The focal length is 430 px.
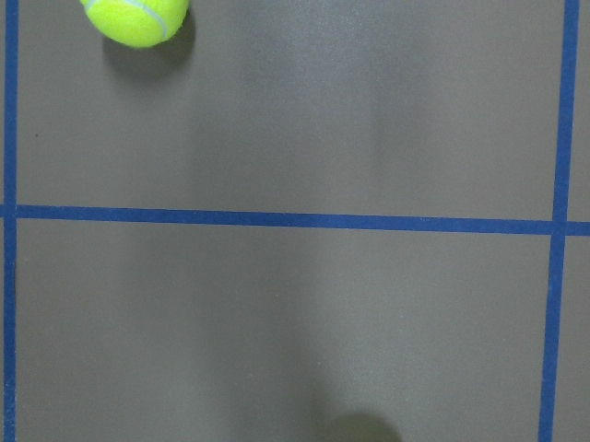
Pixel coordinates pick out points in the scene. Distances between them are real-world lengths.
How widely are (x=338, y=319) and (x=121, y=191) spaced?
0.619 ft

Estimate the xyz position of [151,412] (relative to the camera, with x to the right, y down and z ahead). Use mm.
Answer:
(-110, 148, 327)

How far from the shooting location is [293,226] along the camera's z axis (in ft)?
1.028

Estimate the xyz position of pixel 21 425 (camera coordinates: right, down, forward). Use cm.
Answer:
(-21.5, 16.3, 33.3)

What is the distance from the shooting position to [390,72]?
30.4 centimetres

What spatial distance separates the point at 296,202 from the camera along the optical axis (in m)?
0.312

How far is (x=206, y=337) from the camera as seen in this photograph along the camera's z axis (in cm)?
32.1

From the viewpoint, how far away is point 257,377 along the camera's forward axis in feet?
1.052

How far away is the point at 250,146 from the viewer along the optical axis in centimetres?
31.2

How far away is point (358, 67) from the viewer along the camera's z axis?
30.5 cm

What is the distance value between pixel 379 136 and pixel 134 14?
17.8 cm

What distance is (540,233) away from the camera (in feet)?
0.997

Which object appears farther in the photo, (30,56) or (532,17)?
(30,56)

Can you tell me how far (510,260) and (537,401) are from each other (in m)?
0.107

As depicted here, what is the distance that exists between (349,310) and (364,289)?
19mm

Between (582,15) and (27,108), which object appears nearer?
(582,15)

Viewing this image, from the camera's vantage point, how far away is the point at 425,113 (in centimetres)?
30.4

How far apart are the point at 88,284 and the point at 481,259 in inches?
11.57

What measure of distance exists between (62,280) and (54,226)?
0.135ft

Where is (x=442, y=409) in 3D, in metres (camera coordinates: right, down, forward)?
(0.109, 0.141, 0.314)
